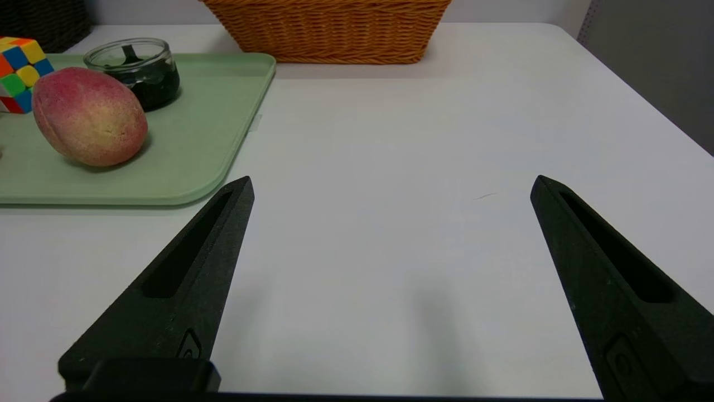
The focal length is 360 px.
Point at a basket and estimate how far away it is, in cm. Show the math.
Pixel: (308, 31)
Opposite edges: (228, 32), (432, 32)
Size in the image = 432 − 228 = 204 px
Real size ≈ 23.8 cm
Depth = focal length × real size / size in the image = 360 × 23.8 / 204 = 42.0 cm
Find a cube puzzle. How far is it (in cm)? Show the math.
Pixel: (25, 65)
Opposite edges: (26, 38), (26, 113)
Size in the image = 113 − 38 = 75 px
Real size ≈ 7.3 cm
Depth = focal length × real size / size in the image = 360 × 7.3 / 75 = 35.0 cm
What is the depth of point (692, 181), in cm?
27.7
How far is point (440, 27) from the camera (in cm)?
55.1
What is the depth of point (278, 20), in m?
0.403
